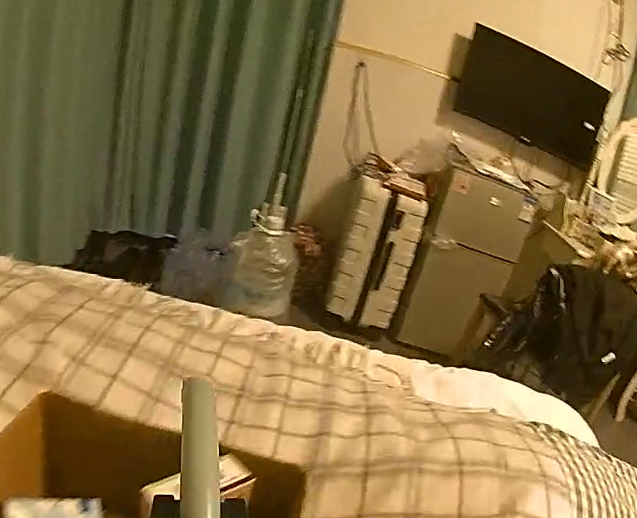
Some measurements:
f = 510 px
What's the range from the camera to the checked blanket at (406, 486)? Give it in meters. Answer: 0.42 m.
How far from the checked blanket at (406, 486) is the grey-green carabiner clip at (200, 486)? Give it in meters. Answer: 0.37 m.
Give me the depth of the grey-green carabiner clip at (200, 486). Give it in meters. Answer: 0.10 m.
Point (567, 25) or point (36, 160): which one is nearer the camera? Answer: Point (36, 160).
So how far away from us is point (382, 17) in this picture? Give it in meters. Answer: 2.14 m.
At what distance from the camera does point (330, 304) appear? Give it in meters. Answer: 2.15 m.
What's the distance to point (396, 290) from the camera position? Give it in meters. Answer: 2.09 m.
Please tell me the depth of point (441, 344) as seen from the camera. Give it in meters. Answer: 2.19 m.
